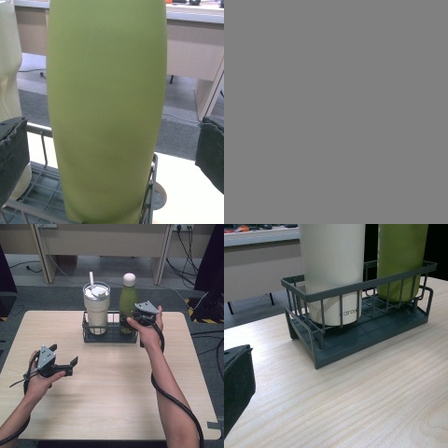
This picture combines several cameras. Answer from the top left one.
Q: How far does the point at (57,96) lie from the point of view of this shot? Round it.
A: 0.11 meters.
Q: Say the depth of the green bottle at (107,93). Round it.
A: 0.10 meters.
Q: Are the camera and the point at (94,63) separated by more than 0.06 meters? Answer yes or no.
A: Yes.
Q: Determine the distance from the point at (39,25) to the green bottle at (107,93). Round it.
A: 1.59 meters.
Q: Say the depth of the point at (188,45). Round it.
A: 1.31 meters.
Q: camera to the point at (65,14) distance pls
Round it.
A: 0.09 meters.
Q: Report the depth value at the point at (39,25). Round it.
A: 1.45 meters.
